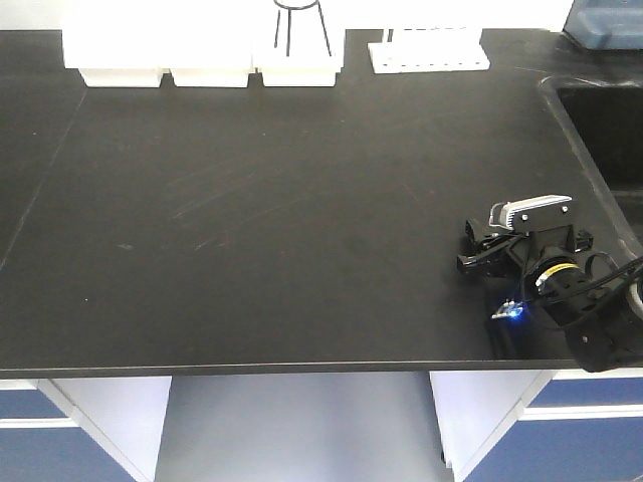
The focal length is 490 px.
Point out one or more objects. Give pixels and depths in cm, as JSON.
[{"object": "blue plastic container", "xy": [595, 24], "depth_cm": 96.5}, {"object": "black wire tripod stand", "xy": [288, 20], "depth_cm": 100.1}, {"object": "white test tube rack", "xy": [450, 48], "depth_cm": 94.3}]
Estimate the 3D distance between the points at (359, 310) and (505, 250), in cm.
18.8
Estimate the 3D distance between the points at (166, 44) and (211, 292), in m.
0.489
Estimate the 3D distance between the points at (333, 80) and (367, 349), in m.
0.530
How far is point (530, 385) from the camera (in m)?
0.715
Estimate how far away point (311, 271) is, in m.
0.638
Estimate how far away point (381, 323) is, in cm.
58.9
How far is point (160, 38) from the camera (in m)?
0.848
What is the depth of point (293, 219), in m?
0.694
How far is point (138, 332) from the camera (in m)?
0.585
